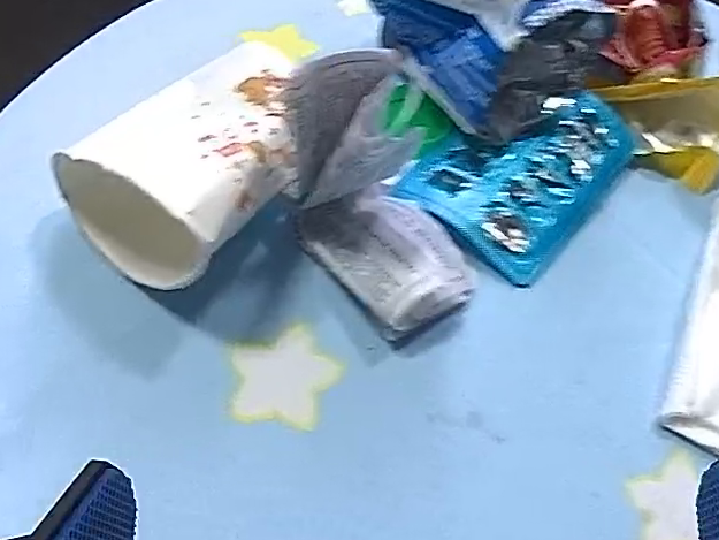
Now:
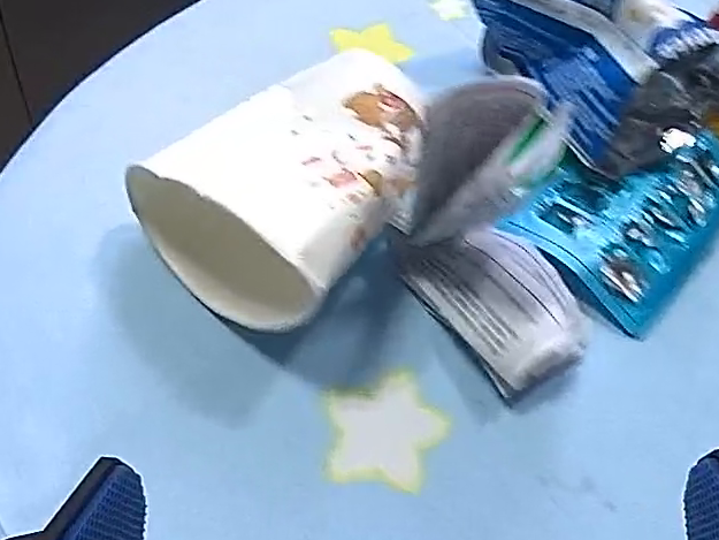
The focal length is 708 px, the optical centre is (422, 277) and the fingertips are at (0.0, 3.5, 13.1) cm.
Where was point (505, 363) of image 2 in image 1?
[387, 308]
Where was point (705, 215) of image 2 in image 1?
[591, 172]
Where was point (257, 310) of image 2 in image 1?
[163, 272]
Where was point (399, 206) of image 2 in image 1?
[290, 176]
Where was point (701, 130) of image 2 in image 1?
[582, 94]
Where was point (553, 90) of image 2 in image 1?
[442, 68]
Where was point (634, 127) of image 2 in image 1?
[516, 96]
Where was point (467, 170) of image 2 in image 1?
[338, 136]
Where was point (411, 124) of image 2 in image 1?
[294, 102]
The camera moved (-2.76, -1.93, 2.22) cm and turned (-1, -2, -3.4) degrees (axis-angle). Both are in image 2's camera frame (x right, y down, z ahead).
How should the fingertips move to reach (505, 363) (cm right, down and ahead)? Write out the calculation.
In image 1: (387, 308)
Lens distortion: small
With the camera's turn undone = (387, 308) rotated by (1, 2, 3.4) degrees = (410, 294)
Parallax in x = 410 - 505 = -95 px
Pixels from centre = 410 - 422 = -12 px
Depth = (focal length · move right - pixels from centre · move ahead) / parallax = (708 · (-2.76) - (-12) · 2.22) / (-95) = (-1954.08 - (-26.64)) / (-95) = -1927.44 / (-95) = 20.3 cm
Right of the camera = (x - centre x) · depth / focal length = (505 - 422) · 20.3 / 708 = 2.4 cm
Down from the camera = (y - centre y) · depth / focal length = (363 - 277) · 20.3 / 708 = 2.5 cm
From the fingertips = (right, down, depth) - fingertips = (2.4, 2.5, 20.3) - (0.0, 3.5, 13.1) = (2.4, -1.0, 7.2) cm
Between the fingers? no
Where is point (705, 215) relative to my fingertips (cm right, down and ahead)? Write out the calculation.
In image 1: (591, 172)
Lens distortion: too large to triangulate
Estimated depth ≈ 25.7 cm
Right of the camera ≈ 10.9 cm
Down from the camera ≈ -2.4 cm
From the fingertips = (right, down, depth) - fingertips = (10.9, -2.4, 25.7) - (0.0, 3.5, 13.1) = (10.9, -5.9, 12.6) cm
Between the fingers? no
